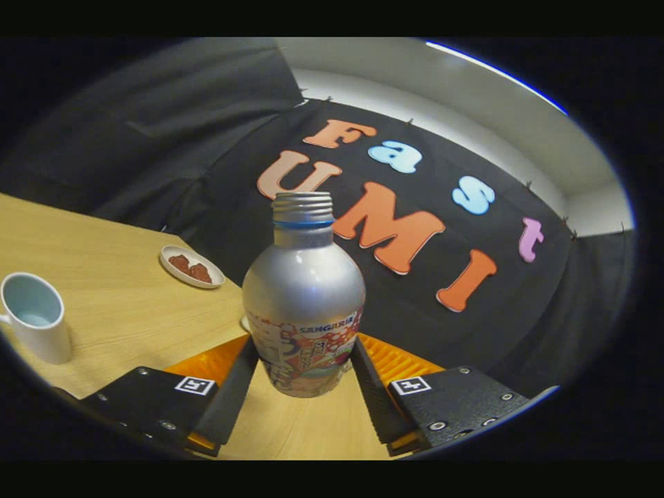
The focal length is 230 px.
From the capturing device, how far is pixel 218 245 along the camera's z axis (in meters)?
0.86

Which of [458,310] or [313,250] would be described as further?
[458,310]

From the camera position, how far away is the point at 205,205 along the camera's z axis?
2.828 ft

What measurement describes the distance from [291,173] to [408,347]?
0.91 m

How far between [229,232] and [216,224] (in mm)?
88

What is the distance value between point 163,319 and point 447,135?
1.38 m

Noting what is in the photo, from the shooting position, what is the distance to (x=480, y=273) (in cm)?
73.9

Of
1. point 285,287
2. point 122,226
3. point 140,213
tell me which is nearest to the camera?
point 285,287

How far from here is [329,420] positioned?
287 mm

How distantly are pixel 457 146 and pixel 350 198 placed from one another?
617mm

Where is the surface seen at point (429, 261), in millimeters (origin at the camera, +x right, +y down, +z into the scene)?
(359, 47, 773)

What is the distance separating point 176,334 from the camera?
276mm

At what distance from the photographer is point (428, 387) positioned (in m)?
0.07

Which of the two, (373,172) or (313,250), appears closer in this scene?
(313,250)

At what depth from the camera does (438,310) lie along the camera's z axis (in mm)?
742

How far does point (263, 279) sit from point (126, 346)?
0.862 ft

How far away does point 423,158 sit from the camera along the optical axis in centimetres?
83.6

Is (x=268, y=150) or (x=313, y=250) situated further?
(x=268, y=150)

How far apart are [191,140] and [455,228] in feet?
3.66

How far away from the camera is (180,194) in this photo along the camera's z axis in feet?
2.55

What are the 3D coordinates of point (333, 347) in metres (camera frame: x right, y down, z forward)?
(0.002, 0.059, 0.109)

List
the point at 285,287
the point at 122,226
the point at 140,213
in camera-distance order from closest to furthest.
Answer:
the point at 285,287
the point at 122,226
the point at 140,213

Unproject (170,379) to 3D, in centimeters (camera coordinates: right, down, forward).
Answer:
(-6.7, 6.5, 6.3)
